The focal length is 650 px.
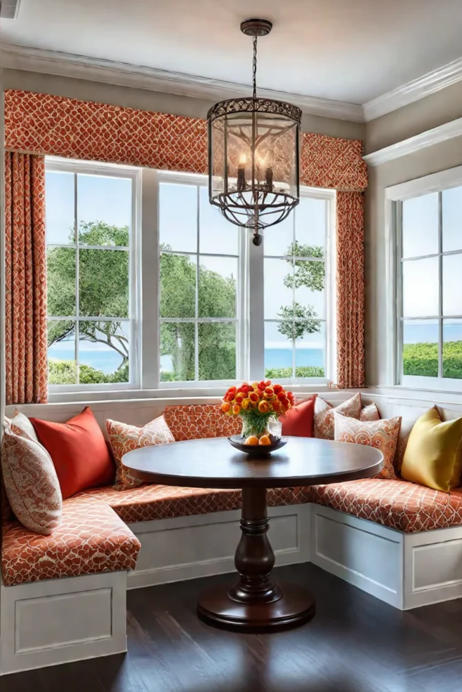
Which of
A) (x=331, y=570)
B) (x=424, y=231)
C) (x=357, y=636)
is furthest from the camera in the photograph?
(x=424, y=231)

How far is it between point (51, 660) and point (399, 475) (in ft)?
7.33

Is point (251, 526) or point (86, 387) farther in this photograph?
point (86, 387)

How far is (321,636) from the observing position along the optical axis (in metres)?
2.91

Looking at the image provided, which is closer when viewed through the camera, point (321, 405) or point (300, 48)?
point (300, 48)

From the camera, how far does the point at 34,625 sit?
2.66 m

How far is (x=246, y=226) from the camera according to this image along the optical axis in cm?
335

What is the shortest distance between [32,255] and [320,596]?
8.26 feet

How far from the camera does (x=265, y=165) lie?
316 cm

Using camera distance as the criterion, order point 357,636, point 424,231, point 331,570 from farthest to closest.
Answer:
point 424,231 → point 331,570 → point 357,636

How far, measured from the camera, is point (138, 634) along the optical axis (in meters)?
2.96

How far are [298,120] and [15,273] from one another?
5.94 feet

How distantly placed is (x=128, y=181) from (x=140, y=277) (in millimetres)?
648

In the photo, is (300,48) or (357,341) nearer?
(300,48)

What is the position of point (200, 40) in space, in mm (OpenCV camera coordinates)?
(-173, -1738, 3667)

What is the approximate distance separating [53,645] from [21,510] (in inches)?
22.4

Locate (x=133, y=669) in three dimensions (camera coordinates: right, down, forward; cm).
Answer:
(-40, 132, 264)

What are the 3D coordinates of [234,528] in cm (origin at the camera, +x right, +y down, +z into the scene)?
(2, 107, 377)

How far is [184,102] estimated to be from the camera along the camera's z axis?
435 cm

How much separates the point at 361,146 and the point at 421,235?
91 centimetres

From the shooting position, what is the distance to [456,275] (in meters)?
4.15

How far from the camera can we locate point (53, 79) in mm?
3943

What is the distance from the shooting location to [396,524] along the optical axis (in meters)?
3.24
